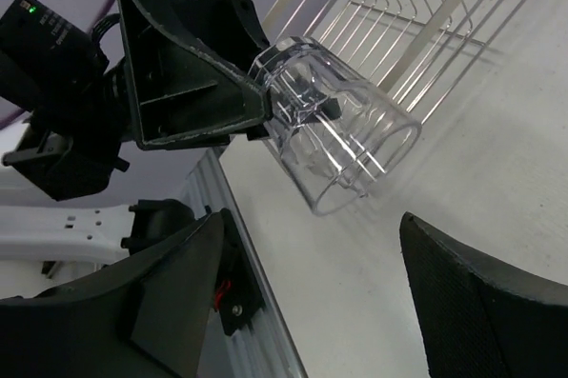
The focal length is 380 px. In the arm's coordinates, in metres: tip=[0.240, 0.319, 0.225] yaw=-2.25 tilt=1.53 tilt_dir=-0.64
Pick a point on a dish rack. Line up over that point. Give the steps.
Dish rack: pixel (429, 3)
Going straight down, the gripper lands at: (505, 318)
Offset right in the picture ≈ 0.025 m, ignoring height (the point only appears left of the landing spot because of the viewpoint)
Offset up in the picture ≈ 0.378 m
Picture right, in the arm's axes = (cos(yaw), sin(yaw)) = (cos(-2.25), sin(-2.25)) = (-0.628, -0.778)
Picture up, in the arm's axes = (-sin(yaw), cos(yaw)) = (0.778, -0.628)
Move = offset right · picture right + offset up · picture up = 0.025 · (-0.628, -0.778) + 0.378 · (0.778, -0.628) = (0.278, -0.257) m
New position = tip + move = (0.240, 0.319) + (0.278, -0.257) = (0.518, 0.062) m
Length of the move = √(0.278² + (-0.257)²) = 0.379 m
Lined up to begin with (within 0.02 m)? 0.379 ≥ 0.02, so no
